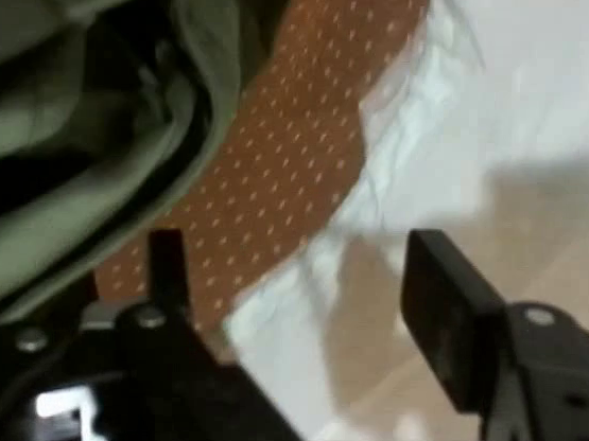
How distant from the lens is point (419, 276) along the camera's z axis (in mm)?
168

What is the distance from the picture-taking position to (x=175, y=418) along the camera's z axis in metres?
0.096

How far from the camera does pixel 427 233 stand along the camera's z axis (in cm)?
17.1

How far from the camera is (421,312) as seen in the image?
16.7 cm

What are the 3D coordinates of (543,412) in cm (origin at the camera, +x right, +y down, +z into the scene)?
(2.9, 2.3, 10.1)

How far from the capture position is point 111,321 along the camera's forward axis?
0.410ft

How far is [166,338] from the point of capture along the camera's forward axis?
11.8 cm

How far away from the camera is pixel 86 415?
11.4 centimetres

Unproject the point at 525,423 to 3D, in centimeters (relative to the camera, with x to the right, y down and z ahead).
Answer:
(2.7, 2.5, 10.1)

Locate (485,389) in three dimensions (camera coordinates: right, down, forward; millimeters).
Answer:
(32, 29, 141)

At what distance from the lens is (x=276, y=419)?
0.095m

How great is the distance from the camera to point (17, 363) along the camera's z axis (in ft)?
0.350
